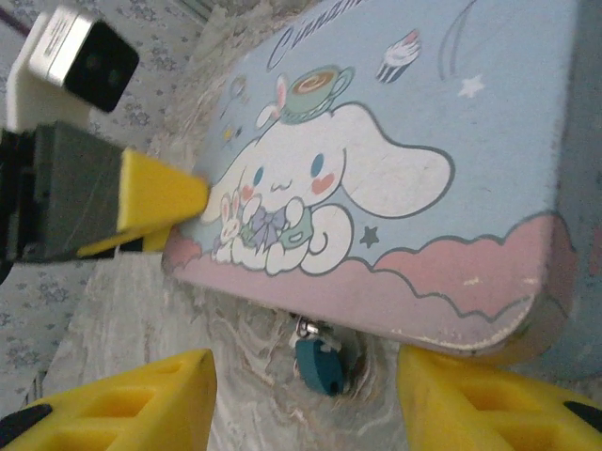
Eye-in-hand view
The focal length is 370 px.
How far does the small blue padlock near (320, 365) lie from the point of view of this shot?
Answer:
~15.8 centimeters
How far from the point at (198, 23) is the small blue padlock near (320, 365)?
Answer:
~74.4 centimeters
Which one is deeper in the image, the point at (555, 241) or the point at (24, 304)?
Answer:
the point at (24, 304)
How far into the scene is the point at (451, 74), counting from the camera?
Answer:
~8.8 centimeters
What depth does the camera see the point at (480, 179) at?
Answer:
~7.4 centimeters
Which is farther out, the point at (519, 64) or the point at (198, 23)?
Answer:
the point at (198, 23)
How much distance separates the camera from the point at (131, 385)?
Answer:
~7.2 centimeters
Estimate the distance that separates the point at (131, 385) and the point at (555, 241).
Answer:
~8.2 centimeters
